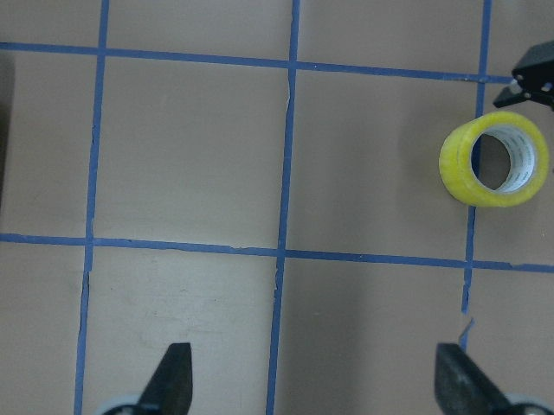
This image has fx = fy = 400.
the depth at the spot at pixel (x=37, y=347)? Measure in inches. Roughly 19.6 inches
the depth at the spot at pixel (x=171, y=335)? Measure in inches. Roughly 19.8 inches
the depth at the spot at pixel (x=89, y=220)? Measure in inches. Roughly 19.7 inches
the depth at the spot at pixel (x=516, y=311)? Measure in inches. Roughly 20.3 inches
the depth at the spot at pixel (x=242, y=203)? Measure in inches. Roughly 19.9 inches
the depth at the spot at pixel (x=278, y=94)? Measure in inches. Roughly 19.9 inches
